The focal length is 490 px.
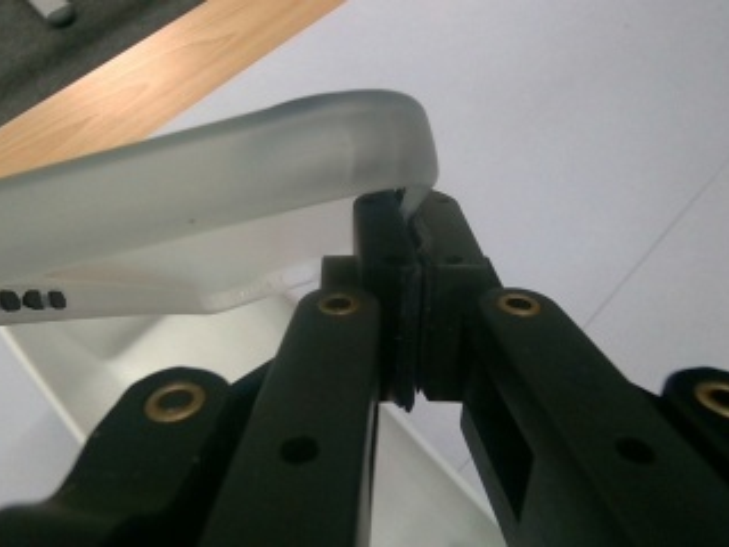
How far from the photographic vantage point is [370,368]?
0.07 meters

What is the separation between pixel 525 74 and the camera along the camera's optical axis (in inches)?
14.75

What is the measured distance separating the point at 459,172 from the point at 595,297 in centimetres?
12.1

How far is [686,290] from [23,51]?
148.8cm

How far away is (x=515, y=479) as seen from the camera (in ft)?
0.23

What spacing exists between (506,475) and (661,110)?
38.6cm

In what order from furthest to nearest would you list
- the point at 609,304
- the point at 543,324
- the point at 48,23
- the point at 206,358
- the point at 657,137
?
the point at 48,23 → the point at 657,137 → the point at 609,304 → the point at 206,358 → the point at 543,324

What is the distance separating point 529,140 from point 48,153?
34.4 centimetres

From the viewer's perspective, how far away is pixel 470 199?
333 millimetres

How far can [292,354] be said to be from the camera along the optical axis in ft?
0.23

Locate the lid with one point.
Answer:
[169, 206]

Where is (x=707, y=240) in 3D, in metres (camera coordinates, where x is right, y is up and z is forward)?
(0.228, 0.022, 0.326)

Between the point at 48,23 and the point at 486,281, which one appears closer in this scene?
the point at 486,281

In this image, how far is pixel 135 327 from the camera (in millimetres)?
285

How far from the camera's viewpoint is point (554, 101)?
1.200 ft

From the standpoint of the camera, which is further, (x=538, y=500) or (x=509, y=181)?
(x=509, y=181)

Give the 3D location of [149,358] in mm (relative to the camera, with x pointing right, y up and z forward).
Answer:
(-124, -49, 284)

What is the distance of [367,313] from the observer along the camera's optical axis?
3.11 inches
